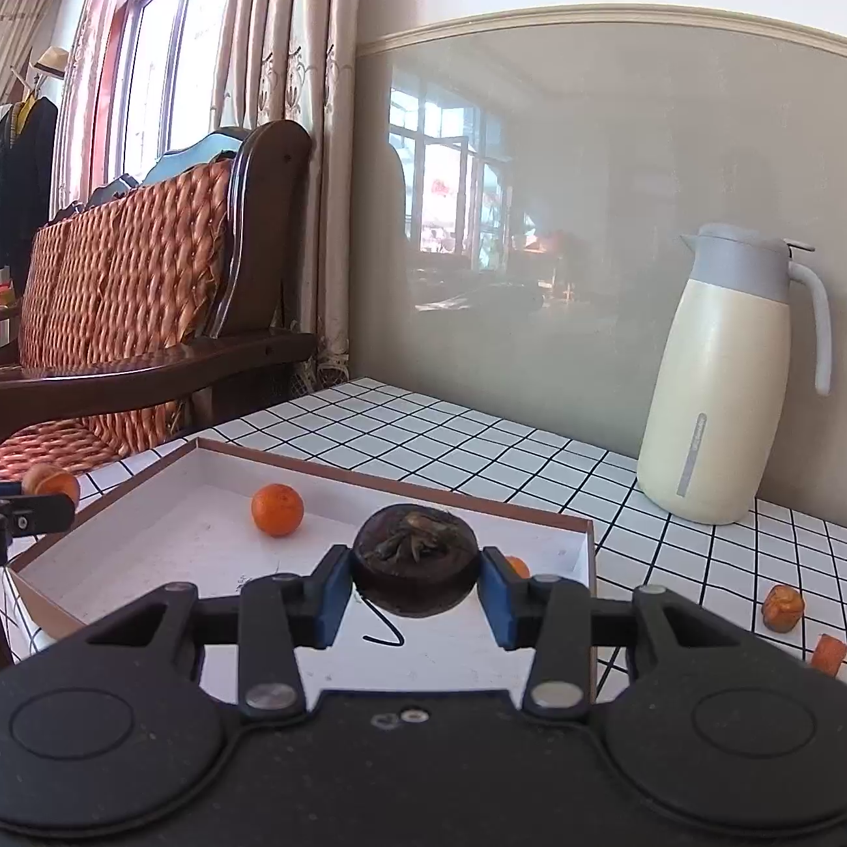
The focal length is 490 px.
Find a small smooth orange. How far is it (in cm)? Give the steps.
Location: (277, 507)
Edge pixels: (277, 483), (277, 537)
Size in the image = 537 - 483 = 54 px
Physical size ≈ 4.0 cm
Distance = focal length × physical size / size in the image = 490 × 4.0 / 54 = 36.3 cm
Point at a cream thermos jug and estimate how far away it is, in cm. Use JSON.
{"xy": [718, 395], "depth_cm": 36.7}
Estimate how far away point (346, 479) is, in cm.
37.4
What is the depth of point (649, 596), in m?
0.084
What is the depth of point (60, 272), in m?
1.152
